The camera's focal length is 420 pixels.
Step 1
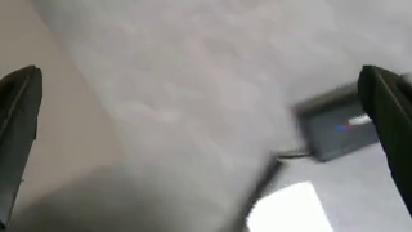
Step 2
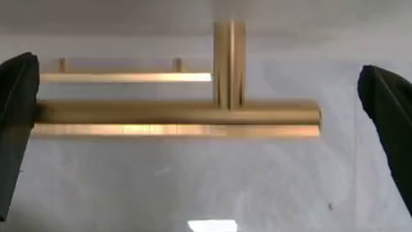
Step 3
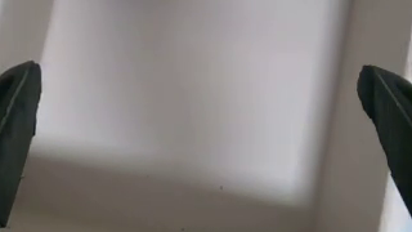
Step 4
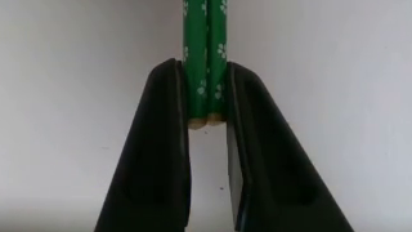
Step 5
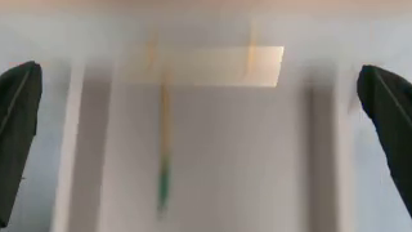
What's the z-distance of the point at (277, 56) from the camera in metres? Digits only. 0.352
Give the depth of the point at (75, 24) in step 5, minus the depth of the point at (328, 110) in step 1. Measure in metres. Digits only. -0.487
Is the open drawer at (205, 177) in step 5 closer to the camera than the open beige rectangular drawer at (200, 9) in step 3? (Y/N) N.
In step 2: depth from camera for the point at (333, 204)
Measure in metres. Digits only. 0.574
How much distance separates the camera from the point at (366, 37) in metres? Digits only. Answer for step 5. 0.312
